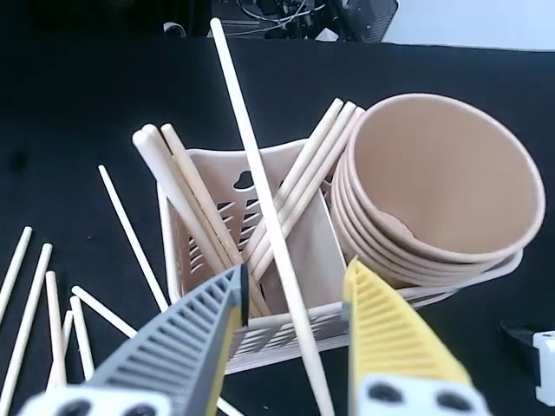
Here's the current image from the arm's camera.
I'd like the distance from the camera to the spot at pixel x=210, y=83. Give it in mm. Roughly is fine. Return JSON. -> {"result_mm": 396}
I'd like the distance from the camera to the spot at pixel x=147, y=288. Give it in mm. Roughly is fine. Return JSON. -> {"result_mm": 292}
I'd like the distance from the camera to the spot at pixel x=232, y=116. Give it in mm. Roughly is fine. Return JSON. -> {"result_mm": 380}
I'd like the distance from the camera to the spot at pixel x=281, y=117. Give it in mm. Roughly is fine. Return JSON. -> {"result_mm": 389}
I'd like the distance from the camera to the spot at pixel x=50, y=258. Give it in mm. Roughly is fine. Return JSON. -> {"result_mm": 291}
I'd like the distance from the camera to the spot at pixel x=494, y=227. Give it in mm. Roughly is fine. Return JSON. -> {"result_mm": 169}
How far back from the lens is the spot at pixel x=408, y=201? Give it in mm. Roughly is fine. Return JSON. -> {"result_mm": 209}
